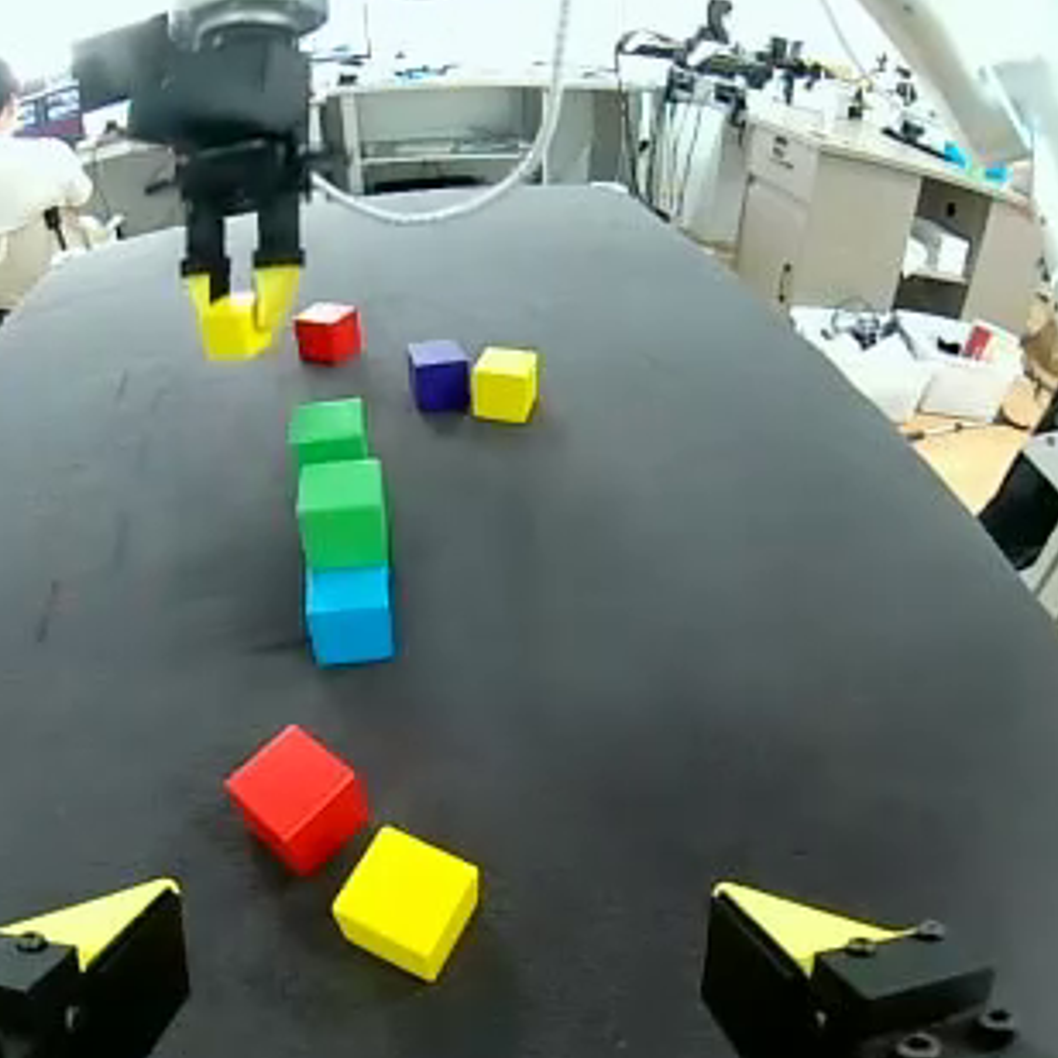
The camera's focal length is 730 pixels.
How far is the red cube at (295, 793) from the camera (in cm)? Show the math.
Actual span ≈ 4.1 cm
Edges: (255, 753), (345, 843)
Span in pixels = √((345 − 255)² + (843 − 753)²) = 127 px
Depth = focal length × actual span ÷ span in pixels = 730 × 4.1 ÷ 127 = 23.6 cm
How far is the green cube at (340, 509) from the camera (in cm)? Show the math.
Actual span ≈ 4.1 cm
Edges: (336, 461), (346, 567)
Span in pixels = √((346 − 336)² + (567 − 461)²) = 106 px
Depth = focal length × actual span ÷ span in pixels = 730 × 4.1 ÷ 106 = 28.2 cm
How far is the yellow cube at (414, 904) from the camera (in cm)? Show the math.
Actual span ≈ 3.5 cm
Edges: (352, 873), (463, 929)
Span in pixels = √((463 − 352)² + (929 − 873)²) = 124 px
Depth = focal length × actual span ÷ span in pixels = 730 × 3.5 ÷ 124 = 20.6 cm
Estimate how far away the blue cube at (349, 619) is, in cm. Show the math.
Actual span ≈ 3.4 cm
Edges: (347, 572), (351, 661)
Span in pixels = √((351 − 347)² + (661 − 572)²) = 89 px
Depth = focal length × actual span ÷ span in pixels = 730 × 3.4 ÷ 89 = 27.9 cm
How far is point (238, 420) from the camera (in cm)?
40.9
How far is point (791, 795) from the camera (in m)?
0.23
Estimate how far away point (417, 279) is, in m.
0.54
